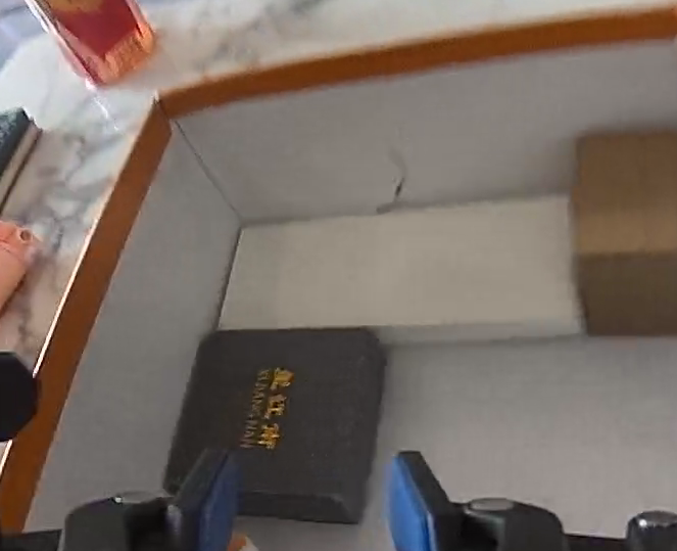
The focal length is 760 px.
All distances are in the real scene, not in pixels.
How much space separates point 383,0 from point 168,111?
0.252m

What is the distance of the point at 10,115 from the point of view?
1.787 ft

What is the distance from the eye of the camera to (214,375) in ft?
1.005

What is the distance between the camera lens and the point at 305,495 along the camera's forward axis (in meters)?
0.263

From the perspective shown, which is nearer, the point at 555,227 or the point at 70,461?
the point at 70,461

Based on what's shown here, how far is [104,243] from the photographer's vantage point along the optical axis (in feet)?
0.869

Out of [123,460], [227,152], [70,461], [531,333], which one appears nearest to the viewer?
[70,461]

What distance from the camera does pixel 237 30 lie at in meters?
0.545

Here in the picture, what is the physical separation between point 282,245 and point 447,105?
4.02 inches

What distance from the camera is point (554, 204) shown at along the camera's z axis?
303 mm

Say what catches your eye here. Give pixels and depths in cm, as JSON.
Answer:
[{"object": "dark case", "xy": [282, 420], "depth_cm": 28.4}, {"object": "orange-rimmed box", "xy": [102, 251], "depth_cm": 26.3}, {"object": "brown carton", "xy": [633, 232], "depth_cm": 25.0}]

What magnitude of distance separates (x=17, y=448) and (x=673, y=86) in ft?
0.836

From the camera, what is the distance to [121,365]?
26.6cm

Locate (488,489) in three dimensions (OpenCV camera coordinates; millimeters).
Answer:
(56, 79, 273)

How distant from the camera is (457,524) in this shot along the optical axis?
0.097 m

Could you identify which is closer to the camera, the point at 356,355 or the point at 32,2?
the point at 356,355

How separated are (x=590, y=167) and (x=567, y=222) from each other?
3.0 cm

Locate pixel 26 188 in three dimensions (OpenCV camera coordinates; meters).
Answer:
(-0.225, -0.063, 0.518)
